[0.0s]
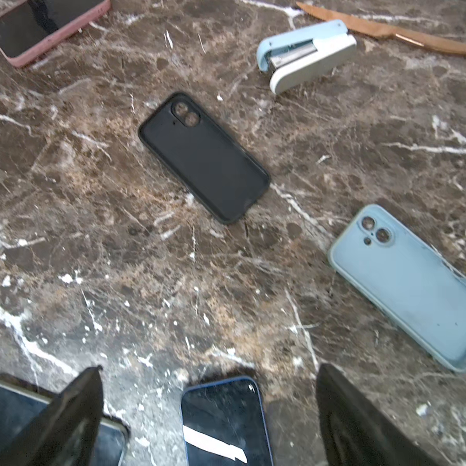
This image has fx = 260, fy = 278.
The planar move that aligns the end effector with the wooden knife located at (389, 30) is 222 mm right and 149 mm up.
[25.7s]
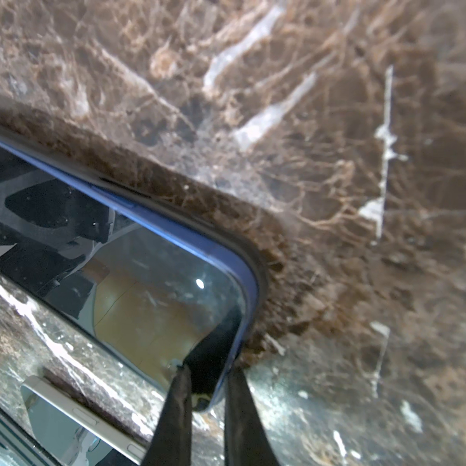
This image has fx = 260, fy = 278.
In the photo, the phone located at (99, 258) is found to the left of the gripper.
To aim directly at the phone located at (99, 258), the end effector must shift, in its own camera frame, up.
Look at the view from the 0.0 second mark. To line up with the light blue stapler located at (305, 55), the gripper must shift right.
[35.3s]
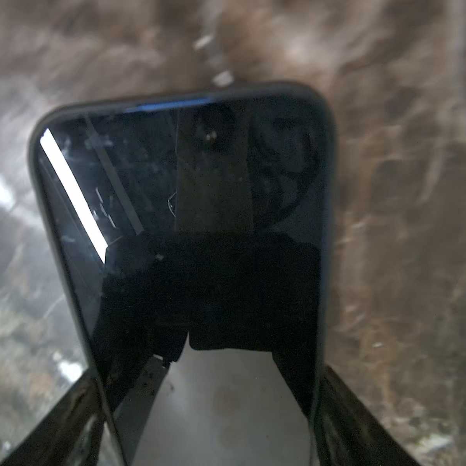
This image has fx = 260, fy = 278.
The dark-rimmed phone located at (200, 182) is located 67 mm from the end effector's fingertips.
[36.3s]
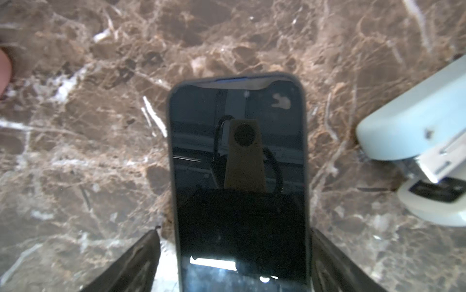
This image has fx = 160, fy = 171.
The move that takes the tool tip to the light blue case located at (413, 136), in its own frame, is 75 mm right, 60 mm up and 1 mm back.
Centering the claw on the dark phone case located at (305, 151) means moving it 43 mm right and 42 mm up.
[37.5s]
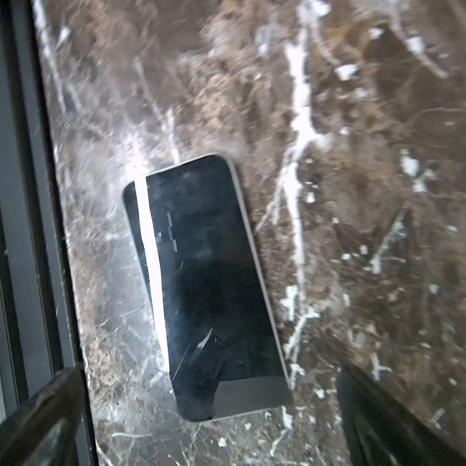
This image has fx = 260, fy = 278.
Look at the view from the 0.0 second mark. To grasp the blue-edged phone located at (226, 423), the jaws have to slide right.
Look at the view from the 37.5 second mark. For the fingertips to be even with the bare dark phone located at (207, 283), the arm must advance 70 mm.
